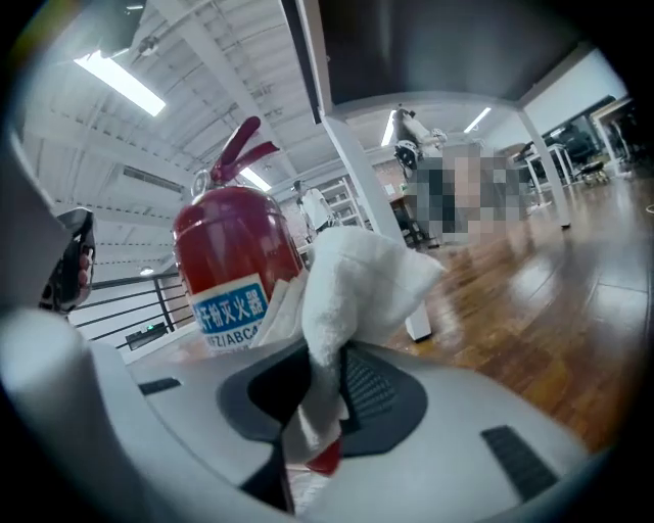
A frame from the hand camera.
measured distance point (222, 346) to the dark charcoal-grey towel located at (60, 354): no dark charcoal-grey towel visible
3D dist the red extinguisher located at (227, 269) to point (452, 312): 60.5 centimetres
